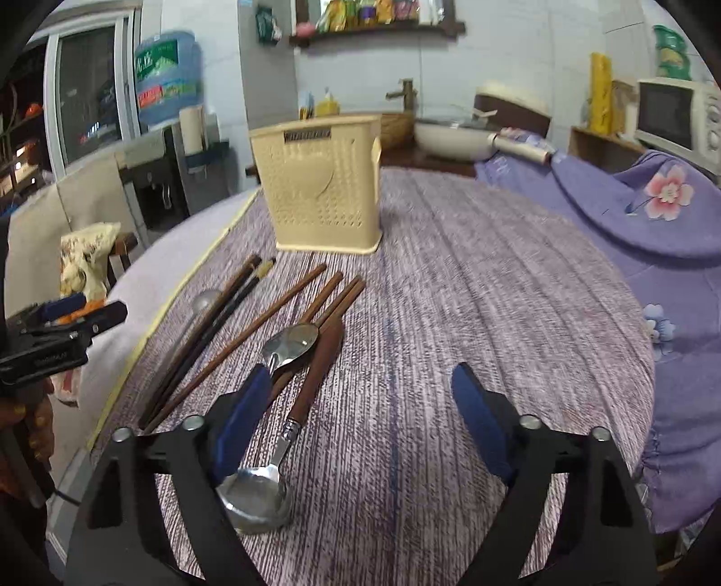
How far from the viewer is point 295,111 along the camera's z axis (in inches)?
43.62

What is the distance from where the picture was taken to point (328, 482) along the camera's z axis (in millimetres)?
130

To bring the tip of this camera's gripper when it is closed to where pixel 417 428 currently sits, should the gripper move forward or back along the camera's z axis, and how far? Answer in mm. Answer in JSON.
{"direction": "forward", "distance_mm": 26}

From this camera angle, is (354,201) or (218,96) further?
(218,96)

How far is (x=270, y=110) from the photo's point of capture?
3.081 ft

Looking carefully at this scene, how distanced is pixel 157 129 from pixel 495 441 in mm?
1104

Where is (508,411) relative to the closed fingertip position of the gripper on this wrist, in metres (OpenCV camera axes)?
(0.047, 0.003, -0.055)

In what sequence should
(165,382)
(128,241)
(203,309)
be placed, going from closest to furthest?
(165,382)
(203,309)
(128,241)

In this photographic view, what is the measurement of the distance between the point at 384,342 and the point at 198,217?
49.4cm

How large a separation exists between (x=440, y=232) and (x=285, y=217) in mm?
204

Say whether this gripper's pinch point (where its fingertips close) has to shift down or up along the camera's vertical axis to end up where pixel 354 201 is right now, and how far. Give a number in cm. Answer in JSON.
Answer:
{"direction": "up", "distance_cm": 13.2}

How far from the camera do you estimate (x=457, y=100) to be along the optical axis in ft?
3.039

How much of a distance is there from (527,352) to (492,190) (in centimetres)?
43.9

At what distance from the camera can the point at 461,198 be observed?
1.538 feet

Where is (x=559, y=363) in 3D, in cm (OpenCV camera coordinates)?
(16.1, 5.9, 17.6)

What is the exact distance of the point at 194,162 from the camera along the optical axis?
76.3cm

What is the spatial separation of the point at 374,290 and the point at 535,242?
24.8 centimetres

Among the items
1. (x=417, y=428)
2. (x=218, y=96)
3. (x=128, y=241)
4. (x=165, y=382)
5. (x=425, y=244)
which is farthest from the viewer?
(x=218, y=96)

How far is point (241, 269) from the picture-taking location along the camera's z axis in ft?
1.024

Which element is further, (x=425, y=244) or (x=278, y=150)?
(x=425, y=244)

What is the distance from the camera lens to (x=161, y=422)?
0.511ft

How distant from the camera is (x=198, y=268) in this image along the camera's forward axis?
331 mm

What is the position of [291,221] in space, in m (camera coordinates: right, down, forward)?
(-0.084, -0.085, 0.324)

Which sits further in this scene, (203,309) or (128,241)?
(128,241)

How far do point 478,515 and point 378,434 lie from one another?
0.265 feet

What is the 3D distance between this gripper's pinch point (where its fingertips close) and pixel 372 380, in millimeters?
65

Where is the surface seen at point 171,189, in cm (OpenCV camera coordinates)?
(-68.5, -36.6, 78.8)
